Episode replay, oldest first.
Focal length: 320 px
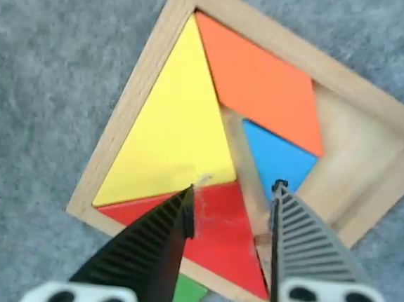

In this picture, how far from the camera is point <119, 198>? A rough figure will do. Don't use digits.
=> fifteen centimetres
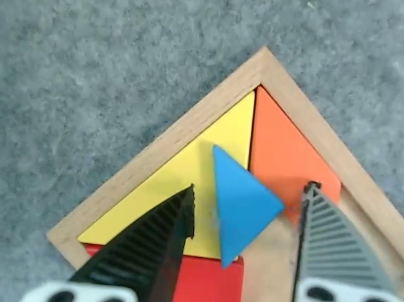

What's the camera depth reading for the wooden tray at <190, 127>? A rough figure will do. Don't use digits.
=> thirteen centimetres
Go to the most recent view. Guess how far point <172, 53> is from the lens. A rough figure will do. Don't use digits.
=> thirteen centimetres
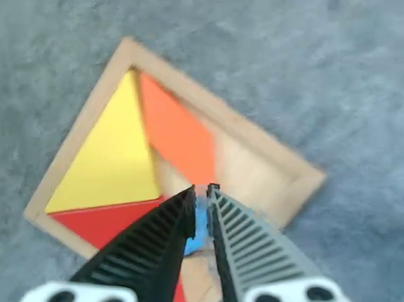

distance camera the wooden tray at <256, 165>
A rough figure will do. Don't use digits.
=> seventeen centimetres
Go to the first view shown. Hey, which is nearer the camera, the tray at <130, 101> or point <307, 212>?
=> point <307, 212>
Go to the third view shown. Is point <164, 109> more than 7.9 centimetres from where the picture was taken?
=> yes
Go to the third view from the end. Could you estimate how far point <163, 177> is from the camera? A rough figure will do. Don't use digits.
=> fourteen centimetres
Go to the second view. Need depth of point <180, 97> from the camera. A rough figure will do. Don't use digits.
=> fourteen centimetres
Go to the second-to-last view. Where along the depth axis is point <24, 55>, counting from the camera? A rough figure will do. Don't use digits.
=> fourteen centimetres
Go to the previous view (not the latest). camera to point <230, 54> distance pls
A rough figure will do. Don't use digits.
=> thirteen centimetres
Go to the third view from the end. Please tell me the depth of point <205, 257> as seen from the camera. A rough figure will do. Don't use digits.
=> sixteen centimetres
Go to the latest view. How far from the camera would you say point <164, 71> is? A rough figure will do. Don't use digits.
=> seventeen centimetres
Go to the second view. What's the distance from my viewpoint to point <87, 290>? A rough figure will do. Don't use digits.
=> eight centimetres
